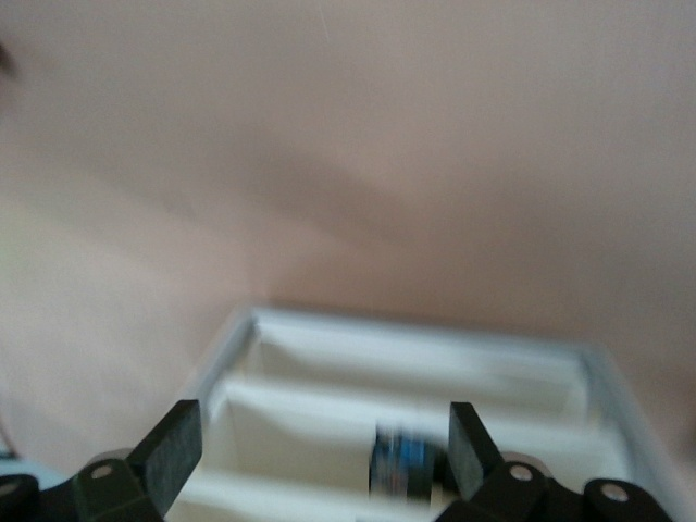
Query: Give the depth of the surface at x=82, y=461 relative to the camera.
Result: Roughly 0.550 m from the viewpoint.
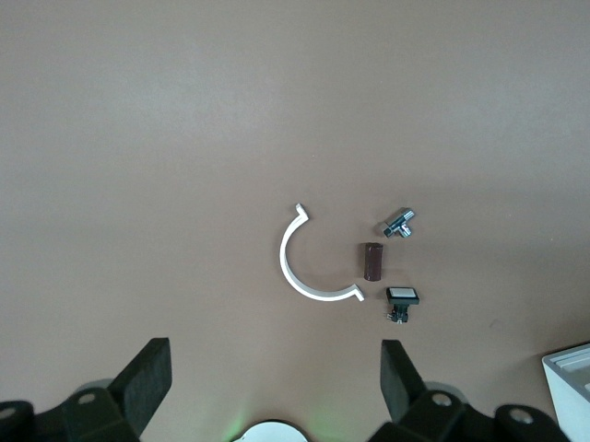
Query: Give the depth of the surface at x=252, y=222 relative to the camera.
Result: Roughly 0.621 m from the viewpoint.
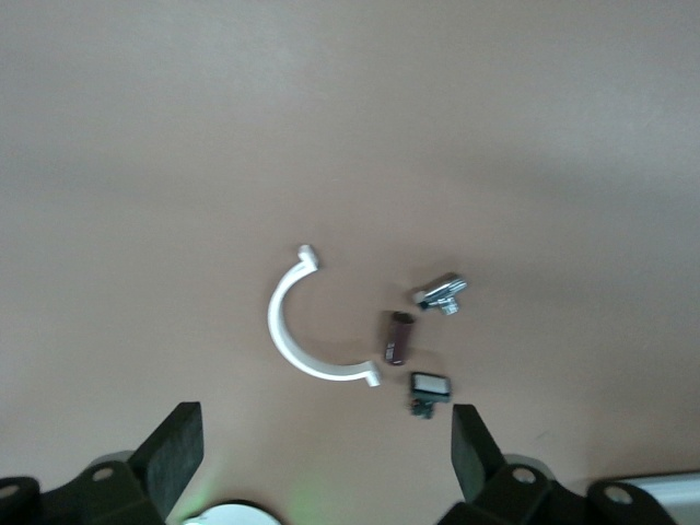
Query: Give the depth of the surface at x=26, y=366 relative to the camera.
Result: Roughly 0.600 m from the viewpoint.
